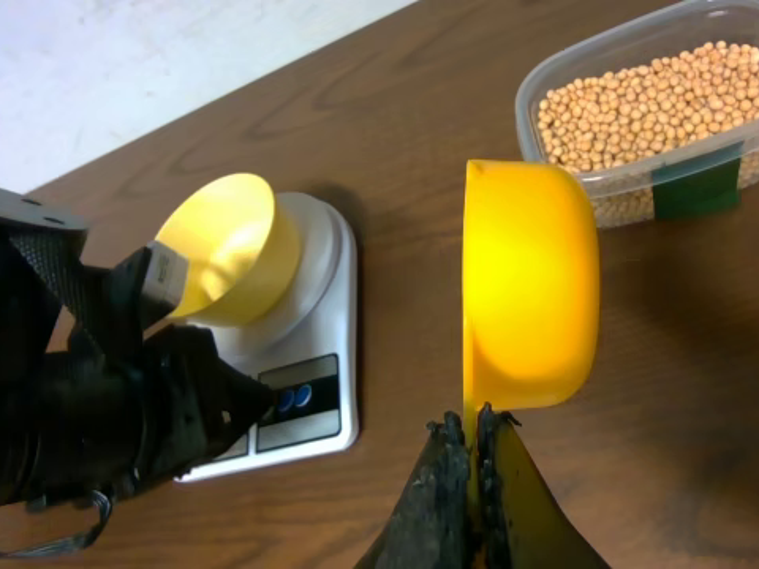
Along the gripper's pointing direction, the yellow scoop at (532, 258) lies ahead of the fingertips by 2.4 centimetres.
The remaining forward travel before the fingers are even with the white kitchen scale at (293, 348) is 23.9 centimetres.
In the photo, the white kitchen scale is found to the left of the gripper.
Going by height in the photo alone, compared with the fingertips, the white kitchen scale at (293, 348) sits higher.
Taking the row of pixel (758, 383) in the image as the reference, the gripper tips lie below it.
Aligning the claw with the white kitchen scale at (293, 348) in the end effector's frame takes 11.9 centimetres left and 12.3 centimetres down.
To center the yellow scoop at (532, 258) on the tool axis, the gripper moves 1.5 centimetres right and 3.2 centimetres up.
